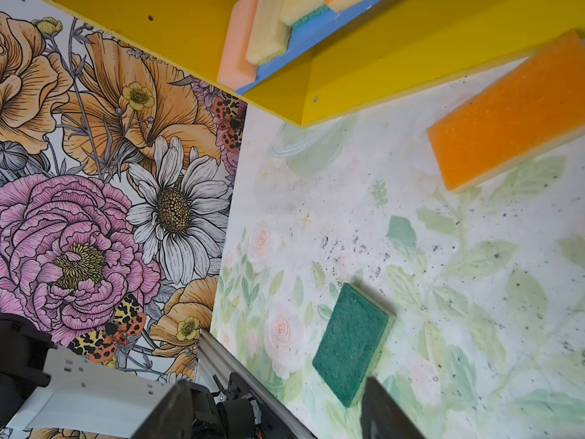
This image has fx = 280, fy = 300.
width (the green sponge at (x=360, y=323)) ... 7.1 centimeters
